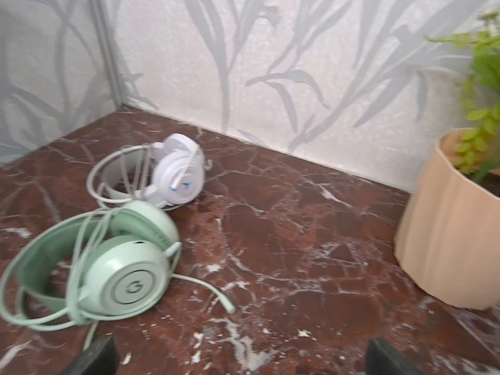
- TCP to the mint headset seen at [122, 267] along tool axis (cm): 18
- gripper advance to level with the flowerpot seen at [478, 250] (cm): 18
- sideways offset of the flowerpot seen at [478, 250] from fingertips (cm): right by 29
- lateral move to align with the white headphones seen at [175, 187] (cm): left by 10
- the mint headset seen at [122, 267] sideways correction (cm): left by 13
- end effector approach distance the white headphones seen at [175, 187] (cm): 32
